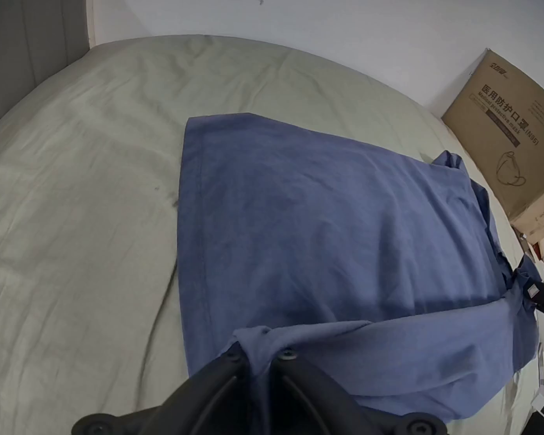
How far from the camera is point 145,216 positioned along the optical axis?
0.513 feet

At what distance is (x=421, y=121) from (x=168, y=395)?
0.821 metres

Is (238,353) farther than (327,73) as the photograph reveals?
No

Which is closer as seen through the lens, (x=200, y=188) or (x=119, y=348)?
(x=119, y=348)

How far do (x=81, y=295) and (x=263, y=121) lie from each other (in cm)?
26.0

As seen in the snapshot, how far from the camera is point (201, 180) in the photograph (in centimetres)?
18.8

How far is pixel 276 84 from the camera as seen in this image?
1.194ft

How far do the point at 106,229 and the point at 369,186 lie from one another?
265 mm

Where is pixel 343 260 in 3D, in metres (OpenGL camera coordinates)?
(0.061, -0.035, -0.178)

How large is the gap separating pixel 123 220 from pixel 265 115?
8.68 inches

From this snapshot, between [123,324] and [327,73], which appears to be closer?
[123,324]

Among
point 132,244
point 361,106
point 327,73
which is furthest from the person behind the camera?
point 327,73

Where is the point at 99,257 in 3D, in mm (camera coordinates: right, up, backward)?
(-126, -25, -128)

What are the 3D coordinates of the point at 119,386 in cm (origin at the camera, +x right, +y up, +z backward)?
(-9.2, -9.9, -8.5)

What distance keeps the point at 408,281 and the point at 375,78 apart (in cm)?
87.6

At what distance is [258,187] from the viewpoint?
0.646ft

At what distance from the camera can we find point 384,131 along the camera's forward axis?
1.223ft

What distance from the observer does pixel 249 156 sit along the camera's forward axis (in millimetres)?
218

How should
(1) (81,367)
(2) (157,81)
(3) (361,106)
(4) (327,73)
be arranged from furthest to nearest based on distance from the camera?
(4) (327,73) > (3) (361,106) > (2) (157,81) > (1) (81,367)

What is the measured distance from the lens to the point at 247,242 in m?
0.164

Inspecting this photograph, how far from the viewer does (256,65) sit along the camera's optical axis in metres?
0.415

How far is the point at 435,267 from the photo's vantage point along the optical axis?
21.1 cm

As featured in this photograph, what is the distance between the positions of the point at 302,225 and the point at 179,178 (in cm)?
11.5
